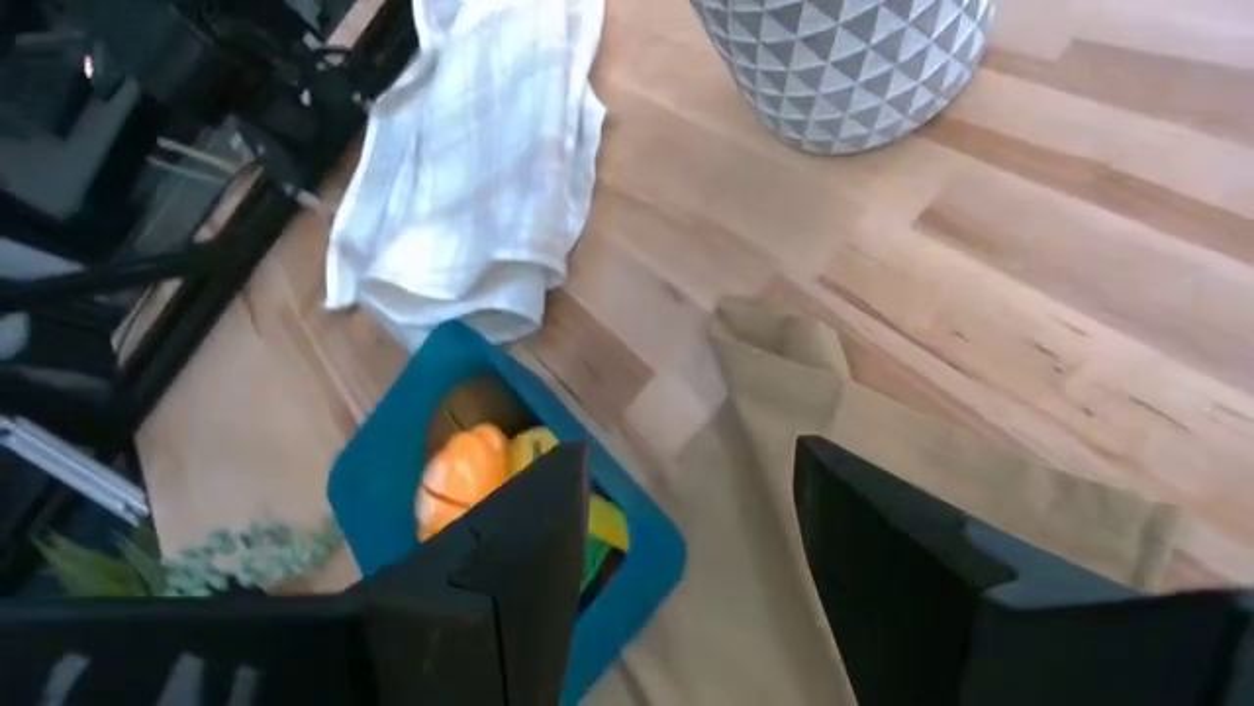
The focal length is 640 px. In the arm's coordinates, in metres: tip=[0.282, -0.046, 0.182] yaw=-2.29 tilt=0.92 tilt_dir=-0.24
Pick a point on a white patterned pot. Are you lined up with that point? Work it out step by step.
White patterned pot: at (851, 67)
Spot straight below the gripper: (910, 565)
Error right in the picture: about 0.022 m (measured parallel to the ground, though from here the point appears left of the landing spot)
Error up in the picture: about 0.198 m
Picture right, in the arm's axes = (cos(yaw), sin(yaw)) = (cos(-2.29), sin(-2.29)) = (-0.659, -0.752)
Picture up, in the arm's axes = (-sin(yaw), cos(yaw)) = (0.752, -0.659)
Move = error right * picture right + error up * picture up = 0.022 * (-0.659, -0.752) + 0.198 * (0.752, -0.659) = (0.134, -0.147) m
Target = tip + move = (0.282, -0.046) + (0.134, -0.147) = (0.416, -0.193) m
Length of the move = sqrt(0.134^2 + (-0.147)^2) = 0.199 m
Lined up (within 0.02 m)? 0.199 >= 0.02, so no
